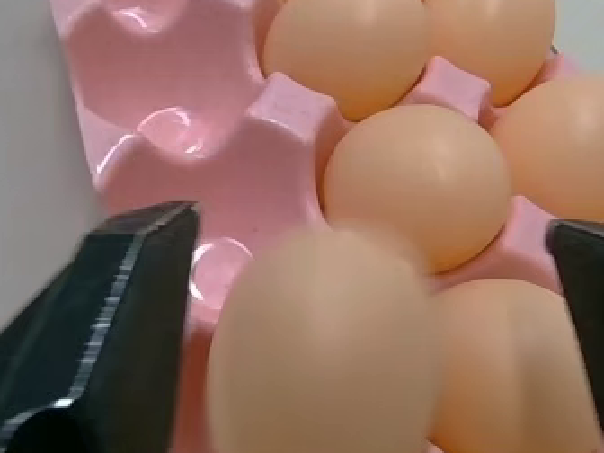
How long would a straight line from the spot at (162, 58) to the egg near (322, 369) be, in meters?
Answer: Approximately 0.111 meters.
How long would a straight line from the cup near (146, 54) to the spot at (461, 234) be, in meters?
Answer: Approximately 0.097 meters.
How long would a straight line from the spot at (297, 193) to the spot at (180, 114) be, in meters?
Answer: Approximately 0.045 meters.
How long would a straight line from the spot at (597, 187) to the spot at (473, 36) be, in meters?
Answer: Approximately 0.053 meters.
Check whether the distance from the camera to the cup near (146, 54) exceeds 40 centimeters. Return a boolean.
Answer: false
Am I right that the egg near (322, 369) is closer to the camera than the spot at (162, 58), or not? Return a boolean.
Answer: true
